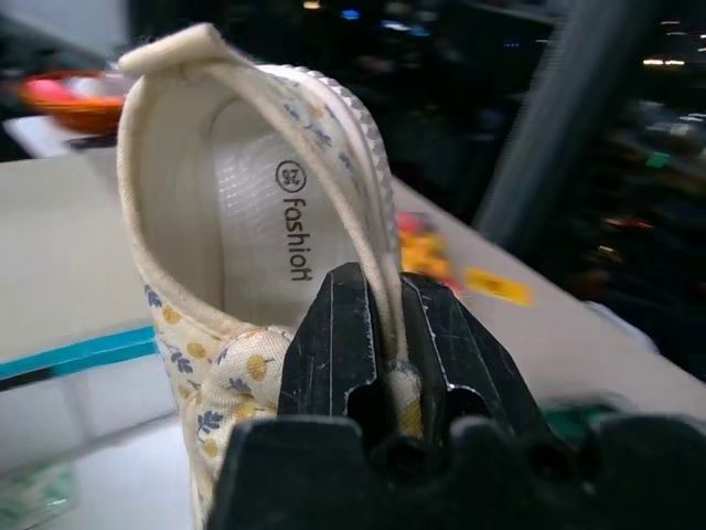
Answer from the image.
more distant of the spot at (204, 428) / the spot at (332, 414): The spot at (204, 428).
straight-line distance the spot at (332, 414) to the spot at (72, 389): 25 cm.
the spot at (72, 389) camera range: 25 cm.
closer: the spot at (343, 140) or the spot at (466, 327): The spot at (466, 327).
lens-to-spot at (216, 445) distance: 10 cm.
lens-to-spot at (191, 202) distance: 12 cm.
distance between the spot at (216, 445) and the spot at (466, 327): 6 cm.
